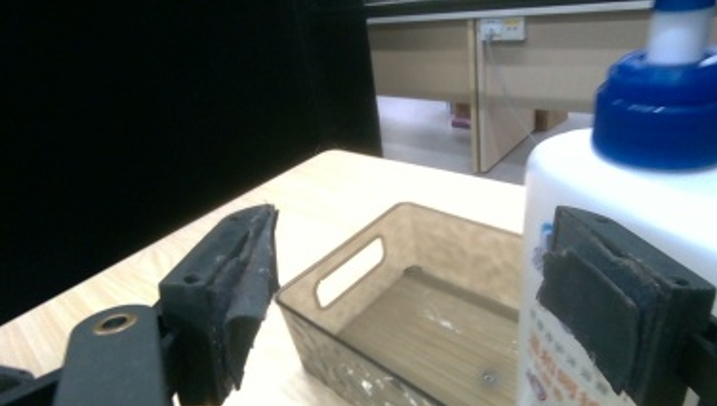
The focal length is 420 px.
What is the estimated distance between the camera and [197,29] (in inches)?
50.35

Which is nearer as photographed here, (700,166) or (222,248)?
(222,248)

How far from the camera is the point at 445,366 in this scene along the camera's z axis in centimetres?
30.9

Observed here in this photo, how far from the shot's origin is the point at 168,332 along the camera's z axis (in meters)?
0.069

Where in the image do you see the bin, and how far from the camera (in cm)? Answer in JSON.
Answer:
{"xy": [418, 210], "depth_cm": 37.8}

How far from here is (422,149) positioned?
226.6cm

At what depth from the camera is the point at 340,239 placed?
0.488m

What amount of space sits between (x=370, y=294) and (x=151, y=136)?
1.123m

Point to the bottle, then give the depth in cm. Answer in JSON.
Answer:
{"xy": [635, 182], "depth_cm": 11.1}

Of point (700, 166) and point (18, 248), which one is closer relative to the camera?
point (700, 166)

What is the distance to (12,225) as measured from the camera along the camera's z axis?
1.064 m

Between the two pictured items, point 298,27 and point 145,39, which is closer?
point 145,39

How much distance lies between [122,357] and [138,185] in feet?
4.499

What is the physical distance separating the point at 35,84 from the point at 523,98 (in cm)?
156.5

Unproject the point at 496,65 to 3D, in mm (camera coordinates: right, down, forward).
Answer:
(551, -546, 1623)

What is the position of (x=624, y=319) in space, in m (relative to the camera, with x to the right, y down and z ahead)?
(0.047, 0.021, 0.071)

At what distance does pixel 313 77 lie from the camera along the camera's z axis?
1513 millimetres

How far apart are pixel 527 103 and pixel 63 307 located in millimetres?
1606

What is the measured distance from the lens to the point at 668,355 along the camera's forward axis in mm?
67
